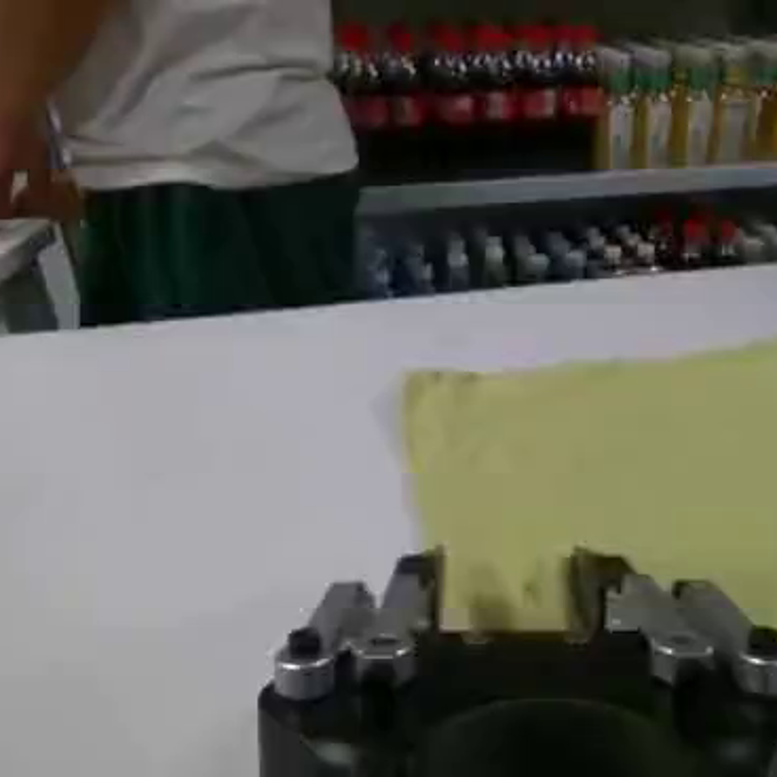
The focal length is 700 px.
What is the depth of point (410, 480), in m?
0.313
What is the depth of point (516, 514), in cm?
28.8
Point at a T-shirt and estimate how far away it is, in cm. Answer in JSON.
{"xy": [199, 100], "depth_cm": 70.4}
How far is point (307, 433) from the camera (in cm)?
35.3
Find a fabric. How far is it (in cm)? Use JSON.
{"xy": [199, 252], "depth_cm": 73.7}
